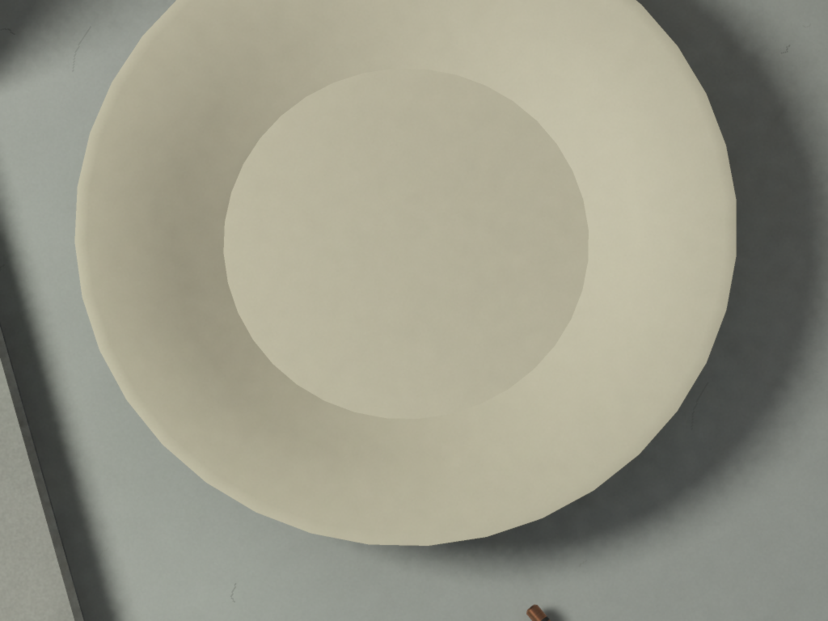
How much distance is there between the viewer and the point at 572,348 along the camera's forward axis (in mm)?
869

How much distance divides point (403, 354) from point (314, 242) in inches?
1.42

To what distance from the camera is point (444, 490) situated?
0.850m

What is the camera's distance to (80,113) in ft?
2.925

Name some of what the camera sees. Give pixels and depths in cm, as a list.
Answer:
- plate (406, 252): 87.8 cm

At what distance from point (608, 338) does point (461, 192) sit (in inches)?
2.09

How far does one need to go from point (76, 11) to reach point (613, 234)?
5.82 inches

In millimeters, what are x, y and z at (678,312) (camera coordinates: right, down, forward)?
(64, 0, 860)

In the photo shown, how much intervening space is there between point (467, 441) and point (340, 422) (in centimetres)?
3.2

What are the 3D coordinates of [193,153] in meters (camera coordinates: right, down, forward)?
(-0.054, -0.039, 0.878)

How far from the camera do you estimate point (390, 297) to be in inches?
34.44

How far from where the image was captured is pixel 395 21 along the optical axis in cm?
88.8

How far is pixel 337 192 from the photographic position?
0.882 metres

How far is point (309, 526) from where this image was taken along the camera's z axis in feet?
2.761

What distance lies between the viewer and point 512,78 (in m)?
0.887
